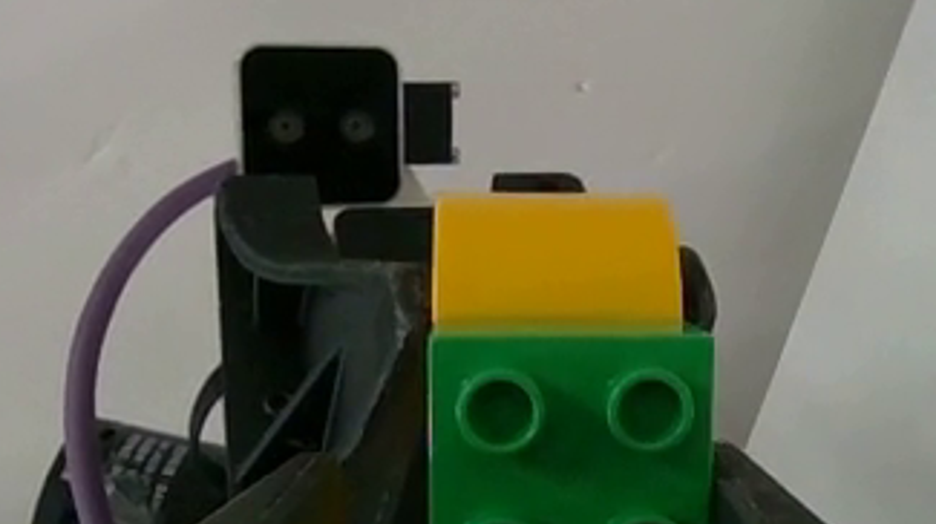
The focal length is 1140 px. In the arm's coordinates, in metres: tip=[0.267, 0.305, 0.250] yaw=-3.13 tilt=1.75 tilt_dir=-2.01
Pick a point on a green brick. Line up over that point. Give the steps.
Green brick: at (574, 476)
Where the gripper would land: right of the image
Gap right in the image ~ 0.012 m, ignoring height (the point only appears left of the landing spot because of the viewpoint)
Gap up in the image ~ -0.017 m
Image right, in the arm's axes = (cos(yaw), sin(yaw)) = (cos(-3.13), sin(-3.13)) = (-1.000, -0.012)
Image up, in the arm's axes = (-sin(yaw), cos(yaw)) = (0.012, -1.000)
Move = gap right * image right + gap up * image up = 0.012 * (-1.000, -0.012) + (-0.017) * (0.012, -1.000) = (-0.012, 0.017) m
Target = tip + move = (0.267, 0.305) + (-0.012, 0.017) = (0.255, 0.322) m
Length of the move = sqrt((-0.012)**2 + 0.017**2) = 0.021 m
Lined up before moving (within 0.02 m)? 0.021 >= 0.02, so no
